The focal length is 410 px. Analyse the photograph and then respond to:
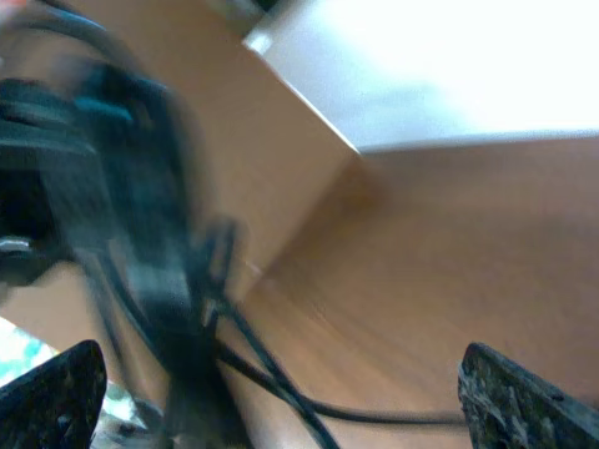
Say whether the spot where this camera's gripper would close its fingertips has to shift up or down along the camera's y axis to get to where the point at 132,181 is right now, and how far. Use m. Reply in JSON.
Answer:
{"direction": "up", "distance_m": 0.048}

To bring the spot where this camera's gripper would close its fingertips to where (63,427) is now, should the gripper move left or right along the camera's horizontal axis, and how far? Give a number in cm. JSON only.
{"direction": "left", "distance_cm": 4.3}

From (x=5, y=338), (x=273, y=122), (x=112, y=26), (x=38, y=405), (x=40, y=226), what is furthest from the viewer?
(x=5, y=338)

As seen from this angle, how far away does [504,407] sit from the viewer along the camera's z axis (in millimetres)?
78

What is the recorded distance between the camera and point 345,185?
1016mm

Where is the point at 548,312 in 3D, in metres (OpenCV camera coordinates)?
(0.262, 0.093, 0.436)

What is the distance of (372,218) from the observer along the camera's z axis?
0.818 m

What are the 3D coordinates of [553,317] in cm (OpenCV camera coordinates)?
(26.3, 9.6, 42.8)

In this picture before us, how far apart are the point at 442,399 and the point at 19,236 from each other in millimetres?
454

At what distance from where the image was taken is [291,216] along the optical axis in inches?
41.46

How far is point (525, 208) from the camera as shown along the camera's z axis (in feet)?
1.798

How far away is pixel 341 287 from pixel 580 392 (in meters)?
0.416

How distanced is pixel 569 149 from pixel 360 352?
15.89 inches

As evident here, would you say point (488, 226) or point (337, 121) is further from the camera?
point (337, 121)

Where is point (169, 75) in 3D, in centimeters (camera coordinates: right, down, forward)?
(-29.6, -33.8, 90.3)

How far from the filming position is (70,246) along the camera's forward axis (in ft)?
0.457

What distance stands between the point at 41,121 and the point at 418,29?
1.947 ft

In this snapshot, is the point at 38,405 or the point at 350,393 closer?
the point at 38,405

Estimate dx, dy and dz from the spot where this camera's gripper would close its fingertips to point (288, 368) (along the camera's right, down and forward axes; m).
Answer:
(-0.015, 0.215, 0.607)

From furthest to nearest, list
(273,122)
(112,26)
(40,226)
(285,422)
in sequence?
(273,122), (112,26), (285,422), (40,226)

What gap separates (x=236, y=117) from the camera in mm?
972

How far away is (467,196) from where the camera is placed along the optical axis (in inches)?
25.66

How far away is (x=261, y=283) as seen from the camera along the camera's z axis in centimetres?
100.2

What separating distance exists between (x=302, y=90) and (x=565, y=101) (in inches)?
23.48

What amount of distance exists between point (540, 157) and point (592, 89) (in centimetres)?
11.0

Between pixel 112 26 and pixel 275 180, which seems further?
pixel 275 180

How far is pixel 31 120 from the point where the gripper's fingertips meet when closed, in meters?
0.117
